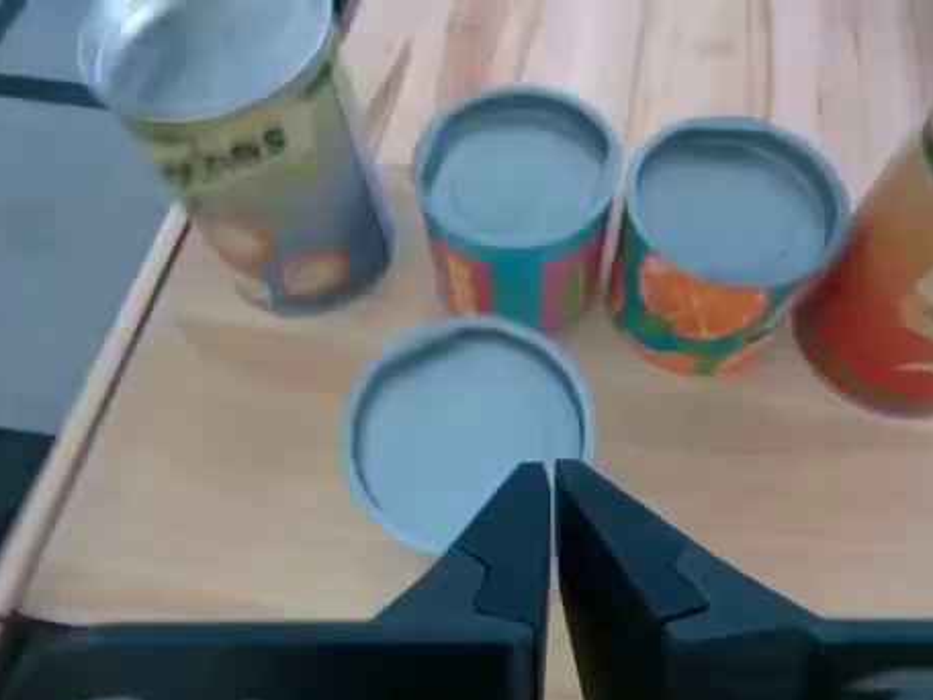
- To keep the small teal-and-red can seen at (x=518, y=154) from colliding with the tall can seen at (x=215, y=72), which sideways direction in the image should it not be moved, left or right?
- left
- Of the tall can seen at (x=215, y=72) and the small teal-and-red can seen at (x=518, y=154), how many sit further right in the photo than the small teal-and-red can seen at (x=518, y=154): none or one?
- none
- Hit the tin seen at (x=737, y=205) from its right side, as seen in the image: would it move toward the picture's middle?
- yes
